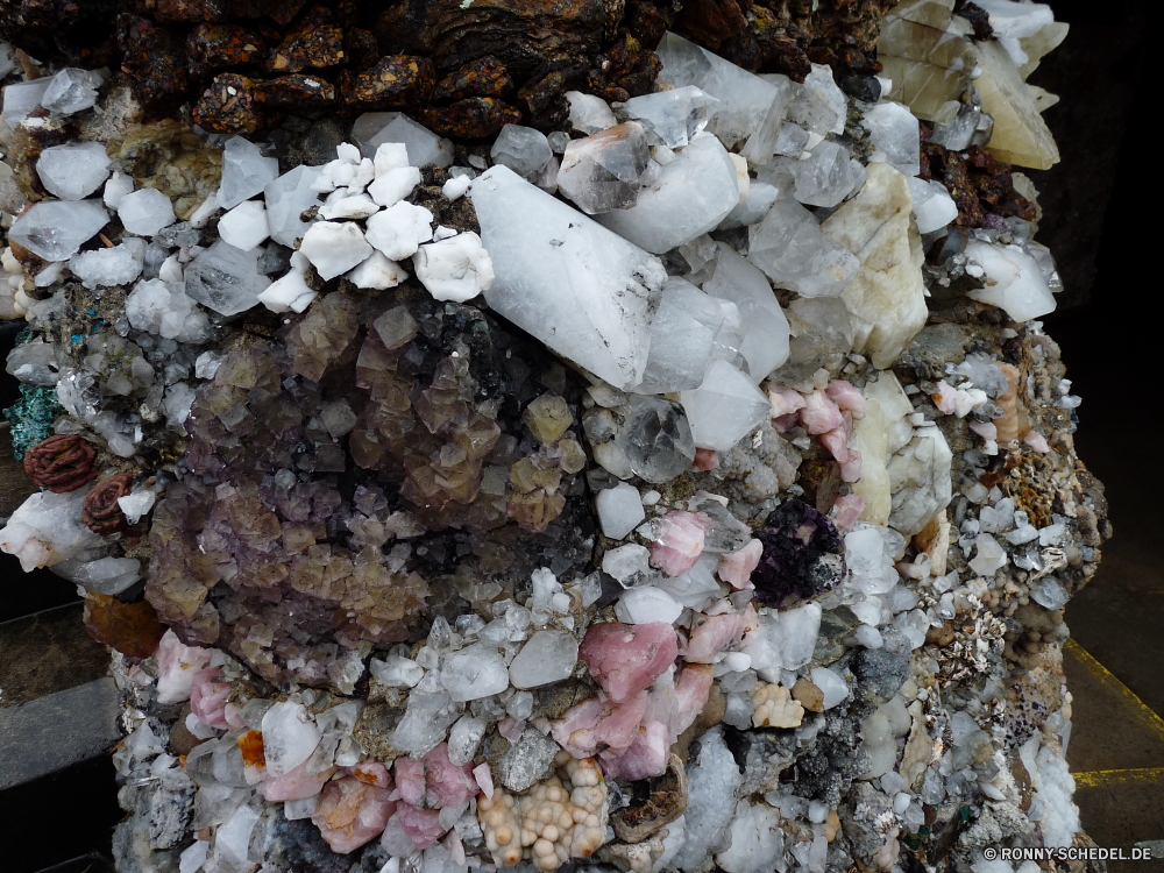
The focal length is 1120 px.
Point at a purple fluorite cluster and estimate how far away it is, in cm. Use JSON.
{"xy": [370, 503], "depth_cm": 75.2}
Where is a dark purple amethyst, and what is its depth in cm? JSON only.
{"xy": [797, 555], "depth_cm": 89.3}
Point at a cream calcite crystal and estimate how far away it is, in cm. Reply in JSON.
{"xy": [881, 265], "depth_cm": 92.0}
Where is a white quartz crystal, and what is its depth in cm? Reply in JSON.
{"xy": [566, 278], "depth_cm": 71.1}
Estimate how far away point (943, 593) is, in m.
1.051
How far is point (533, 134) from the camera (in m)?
0.731
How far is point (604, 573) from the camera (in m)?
0.810
